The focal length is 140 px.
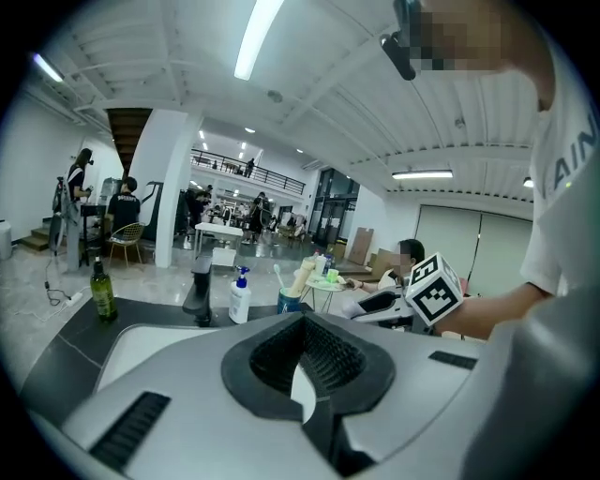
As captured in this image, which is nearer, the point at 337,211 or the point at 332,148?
the point at 332,148

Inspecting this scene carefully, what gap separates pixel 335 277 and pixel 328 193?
482.1cm

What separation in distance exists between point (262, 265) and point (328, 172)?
15.141 feet

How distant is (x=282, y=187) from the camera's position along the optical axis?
5035 millimetres

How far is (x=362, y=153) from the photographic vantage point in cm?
254.8

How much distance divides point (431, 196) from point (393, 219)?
1324 millimetres

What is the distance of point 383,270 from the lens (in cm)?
388.5

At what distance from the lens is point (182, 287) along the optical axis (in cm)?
148.9

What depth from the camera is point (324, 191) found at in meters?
5.445

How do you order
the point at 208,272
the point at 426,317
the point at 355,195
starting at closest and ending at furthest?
the point at 426,317 → the point at 208,272 → the point at 355,195

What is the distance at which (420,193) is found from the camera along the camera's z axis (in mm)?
3253

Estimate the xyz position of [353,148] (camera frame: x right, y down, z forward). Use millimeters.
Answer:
(1041, -1903, 2469)

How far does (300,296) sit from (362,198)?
206.95 inches

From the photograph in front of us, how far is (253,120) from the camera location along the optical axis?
75.81 inches

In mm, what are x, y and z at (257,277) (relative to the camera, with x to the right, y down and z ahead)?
(-840, 646, 2538)

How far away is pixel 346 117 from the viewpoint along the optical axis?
1.696 m

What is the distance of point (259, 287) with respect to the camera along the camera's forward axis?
7.193 feet

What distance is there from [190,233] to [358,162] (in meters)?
4.308

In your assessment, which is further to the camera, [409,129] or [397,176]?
[397,176]

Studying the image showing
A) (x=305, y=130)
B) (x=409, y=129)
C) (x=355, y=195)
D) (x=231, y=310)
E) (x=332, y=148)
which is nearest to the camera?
(x=231, y=310)

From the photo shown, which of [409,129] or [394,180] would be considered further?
[394,180]

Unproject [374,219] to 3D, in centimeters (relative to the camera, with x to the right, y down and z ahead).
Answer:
(243.6, -76.7, 446.0)

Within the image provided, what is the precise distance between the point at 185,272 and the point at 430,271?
2.654 meters
